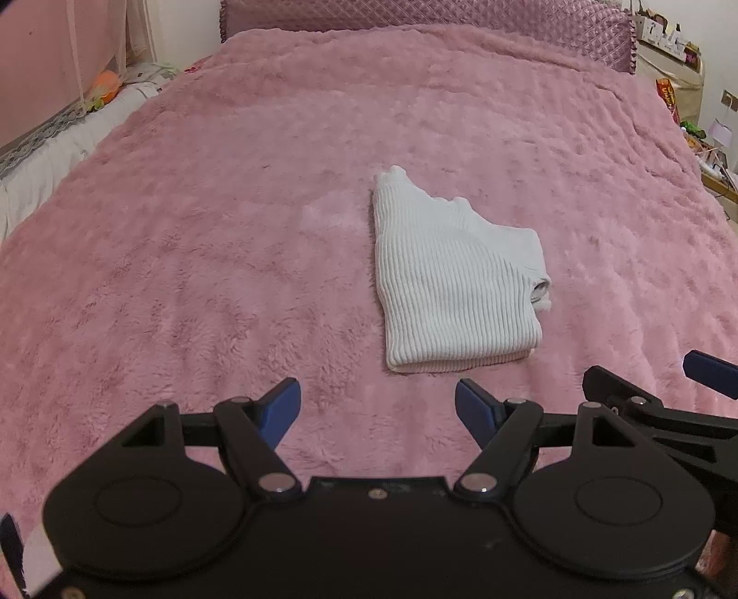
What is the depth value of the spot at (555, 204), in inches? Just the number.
21.1
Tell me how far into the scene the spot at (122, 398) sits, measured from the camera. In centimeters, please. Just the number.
28.6
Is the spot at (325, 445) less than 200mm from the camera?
no
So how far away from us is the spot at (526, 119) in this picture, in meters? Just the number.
0.818
